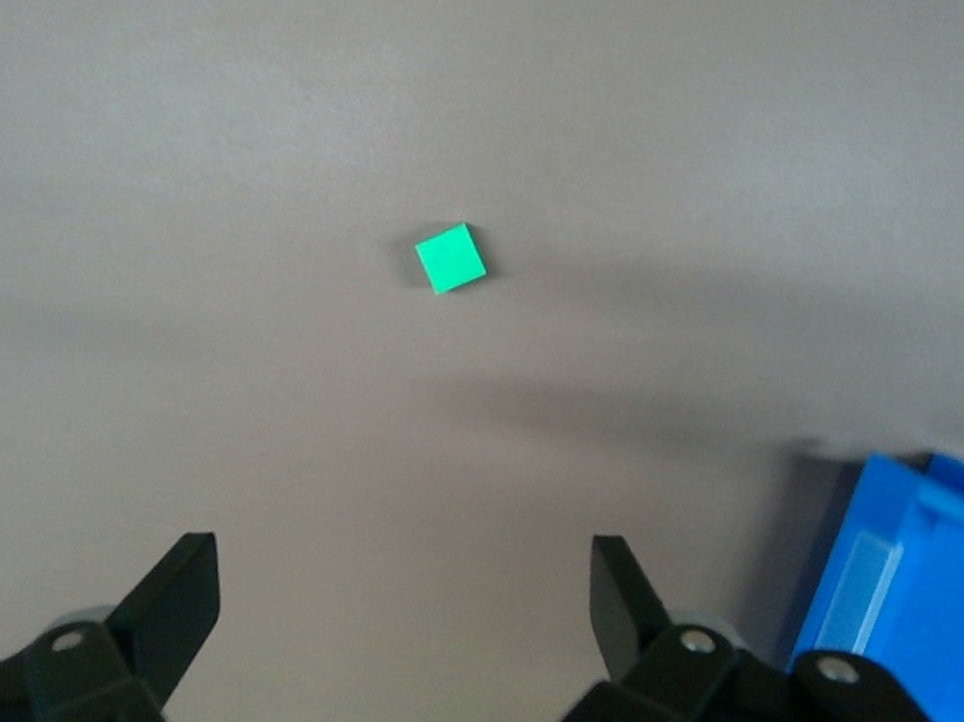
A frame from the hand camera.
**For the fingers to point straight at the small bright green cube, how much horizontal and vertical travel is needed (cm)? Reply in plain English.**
Aiming the tool tip at the small bright green cube without moving forward requires 1.2 cm right and 9.2 cm up.

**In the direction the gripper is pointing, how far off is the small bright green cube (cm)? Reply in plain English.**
The forward distance from the fingertips along the gripper's axis to the small bright green cube is 26.7 cm.

